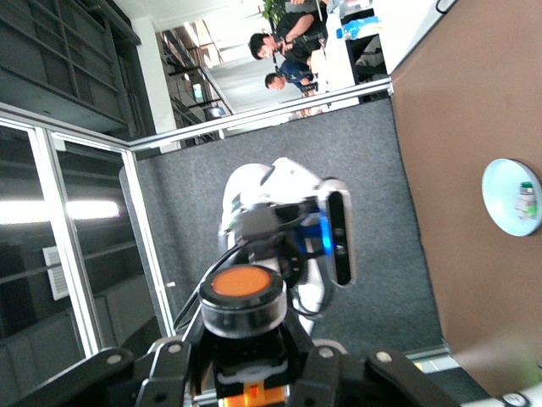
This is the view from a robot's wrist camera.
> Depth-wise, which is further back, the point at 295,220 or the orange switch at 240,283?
The point at 295,220
